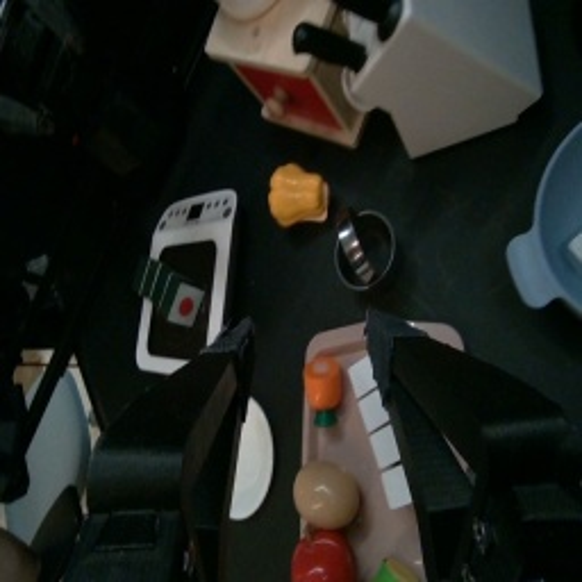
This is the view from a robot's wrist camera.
In this image, the depth of the surface at x=469, y=376 is roughly 9.0 cm.
The surface at x=342, y=458 has a depth from the camera of 34.4 cm.
A string stretched from the surface at x=364, y=237 to the surface at x=342, y=458 would measure 16.7 cm.
Measured point to point, the surface at x=489, y=383 and the surface at x=419, y=98 are 26.9 cm apart.
The surface at x=87, y=287 and the surface at x=469, y=376 sit about 72.8 cm from each other.
Comparing the surface at x=87, y=287 and the surface at x=364, y=237, the smaller distance from the camera belongs to the surface at x=364, y=237.
